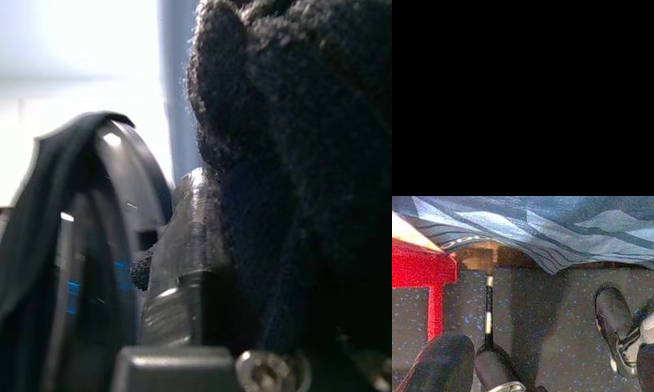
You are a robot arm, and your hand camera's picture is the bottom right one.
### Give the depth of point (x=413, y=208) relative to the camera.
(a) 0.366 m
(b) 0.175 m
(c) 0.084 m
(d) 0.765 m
a

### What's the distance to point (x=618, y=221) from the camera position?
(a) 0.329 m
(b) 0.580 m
a

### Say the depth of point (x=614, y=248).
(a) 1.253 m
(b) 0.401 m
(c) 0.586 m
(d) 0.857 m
b

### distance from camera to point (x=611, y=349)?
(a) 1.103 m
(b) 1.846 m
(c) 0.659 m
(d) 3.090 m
c

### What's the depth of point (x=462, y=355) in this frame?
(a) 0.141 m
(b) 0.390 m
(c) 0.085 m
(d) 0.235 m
c

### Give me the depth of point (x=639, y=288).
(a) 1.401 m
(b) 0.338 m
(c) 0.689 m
c

